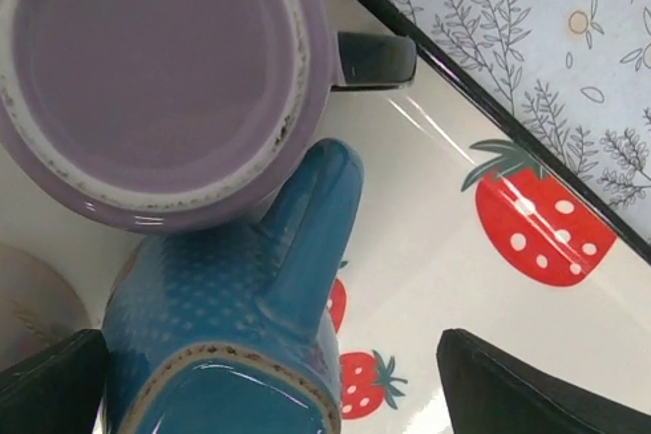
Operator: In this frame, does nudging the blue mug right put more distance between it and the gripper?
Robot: no
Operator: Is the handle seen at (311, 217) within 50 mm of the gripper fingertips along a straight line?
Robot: yes
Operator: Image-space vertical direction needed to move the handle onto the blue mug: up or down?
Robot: down
